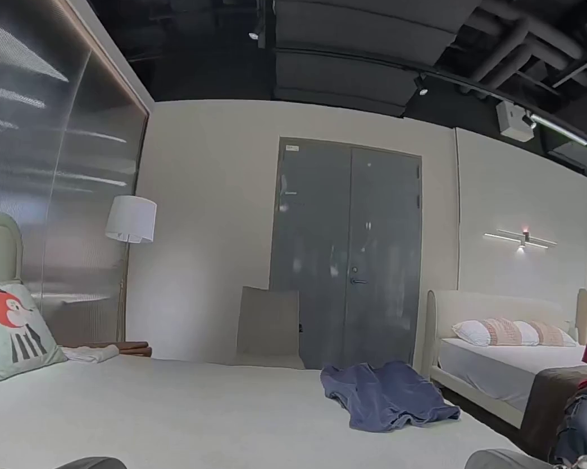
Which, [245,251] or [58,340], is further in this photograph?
[245,251]

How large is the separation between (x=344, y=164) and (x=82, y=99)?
233.1 centimetres

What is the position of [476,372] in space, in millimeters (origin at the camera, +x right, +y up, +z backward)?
(1329, -928, -1892)

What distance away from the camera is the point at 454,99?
3.33 metres

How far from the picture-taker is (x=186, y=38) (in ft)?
10.71

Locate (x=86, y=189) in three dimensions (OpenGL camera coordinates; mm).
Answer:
(-1542, 421, -2110)

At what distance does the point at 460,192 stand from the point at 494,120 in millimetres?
1235

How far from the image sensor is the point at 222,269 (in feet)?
9.20

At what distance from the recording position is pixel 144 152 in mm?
2995

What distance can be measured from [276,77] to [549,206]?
343.3cm

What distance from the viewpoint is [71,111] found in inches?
70.99

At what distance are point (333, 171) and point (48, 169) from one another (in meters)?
2.38

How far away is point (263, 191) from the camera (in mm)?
2983

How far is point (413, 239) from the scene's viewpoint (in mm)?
2994

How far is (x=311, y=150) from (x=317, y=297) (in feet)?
4.65

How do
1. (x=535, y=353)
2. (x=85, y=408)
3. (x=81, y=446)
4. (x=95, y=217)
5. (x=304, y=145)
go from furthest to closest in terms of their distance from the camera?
(x=304, y=145) > (x=95, y=217) > (x=535, y=353) > (x=85, y=408) > (x=81, y=446)

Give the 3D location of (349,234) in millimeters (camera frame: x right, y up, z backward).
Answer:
(521, 6, -2962)

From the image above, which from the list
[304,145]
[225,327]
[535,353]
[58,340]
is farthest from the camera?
[304,145]

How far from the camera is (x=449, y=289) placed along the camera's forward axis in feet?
9.60

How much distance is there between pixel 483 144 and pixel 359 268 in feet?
6.99

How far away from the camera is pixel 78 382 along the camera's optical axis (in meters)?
0.77

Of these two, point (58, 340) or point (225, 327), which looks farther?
point (225, 327)

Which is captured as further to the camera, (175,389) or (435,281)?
(435,281)
